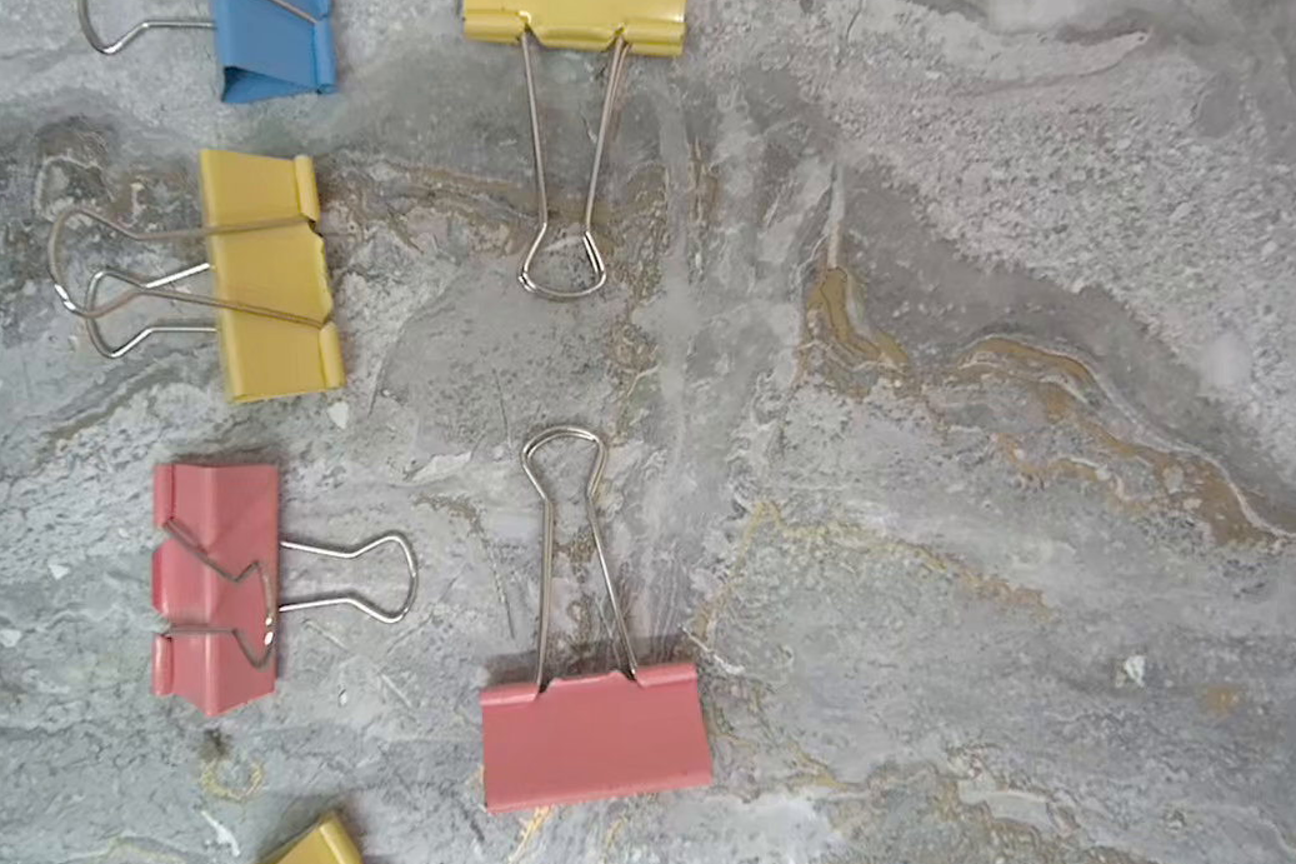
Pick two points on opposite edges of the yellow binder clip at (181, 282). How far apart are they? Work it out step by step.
Real span ≈ 6.7 cm
Edges: (61, 300), (325, 261)
Span in pixels = sqrt((325 - 61)^2 + (300 - 261)^2) = 267 px
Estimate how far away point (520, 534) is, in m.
0.204
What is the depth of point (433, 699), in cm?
20.5
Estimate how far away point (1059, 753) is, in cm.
20.4
